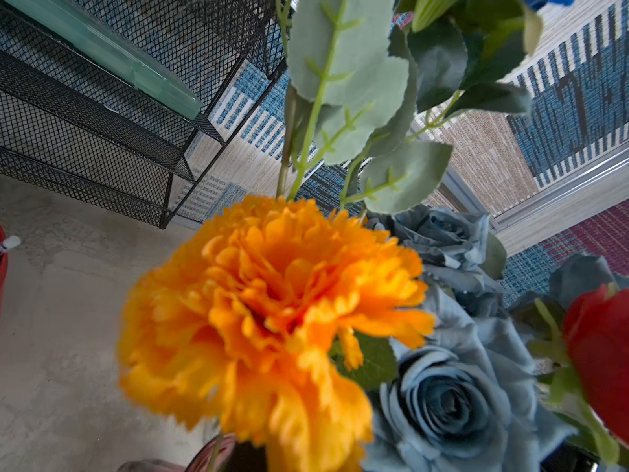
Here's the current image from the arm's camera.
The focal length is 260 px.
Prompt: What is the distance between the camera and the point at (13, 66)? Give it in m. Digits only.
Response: 0.254

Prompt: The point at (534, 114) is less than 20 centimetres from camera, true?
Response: no

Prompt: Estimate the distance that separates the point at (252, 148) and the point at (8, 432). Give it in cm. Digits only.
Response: 41.6

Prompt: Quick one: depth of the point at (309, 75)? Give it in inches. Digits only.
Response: 3.5

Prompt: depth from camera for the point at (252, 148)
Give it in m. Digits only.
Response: 0.437

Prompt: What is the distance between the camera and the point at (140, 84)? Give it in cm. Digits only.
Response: 18.6

